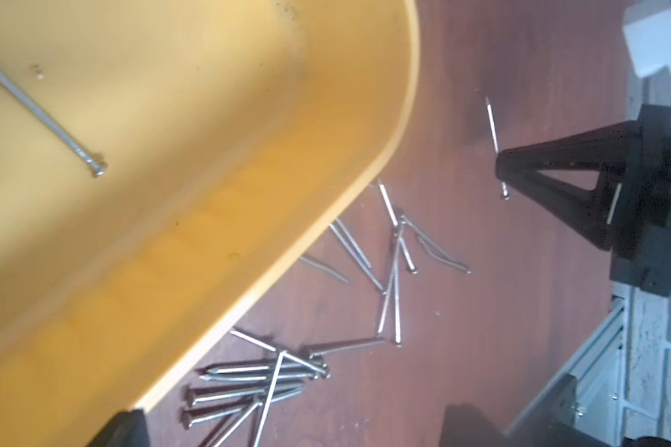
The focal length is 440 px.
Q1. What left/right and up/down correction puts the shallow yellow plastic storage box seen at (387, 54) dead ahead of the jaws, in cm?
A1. 3.7 centimetres right; 4.8 centimetres up.

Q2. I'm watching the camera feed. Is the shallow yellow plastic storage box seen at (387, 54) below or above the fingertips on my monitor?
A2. Above.

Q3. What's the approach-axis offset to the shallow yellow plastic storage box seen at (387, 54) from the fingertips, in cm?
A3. 12.0 centimetres.

